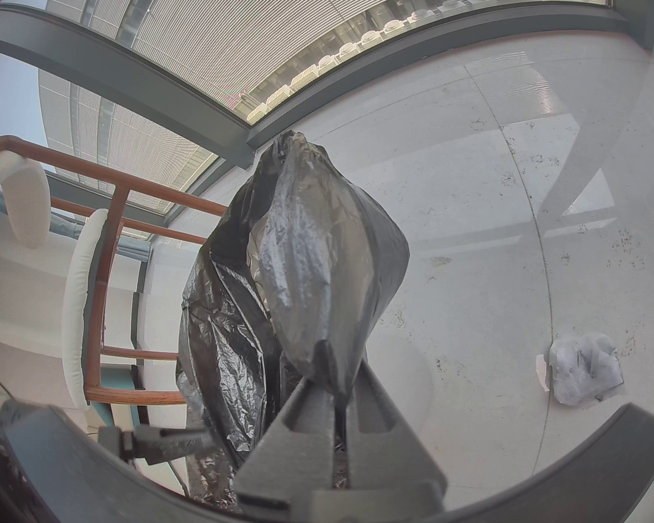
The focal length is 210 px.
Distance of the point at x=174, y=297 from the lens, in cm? It's about 111.6 centimeters away.
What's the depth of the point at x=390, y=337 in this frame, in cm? Looks like 34.2 centimeters.
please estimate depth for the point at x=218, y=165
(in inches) The point at x=218, y=165 sits about 36.9 inches away.
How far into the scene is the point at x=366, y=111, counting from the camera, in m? 0.473 meters.
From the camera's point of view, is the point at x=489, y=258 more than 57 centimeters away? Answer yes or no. No.
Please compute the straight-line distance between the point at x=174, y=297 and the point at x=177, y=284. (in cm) Somewhere around 7.9 centimeters.
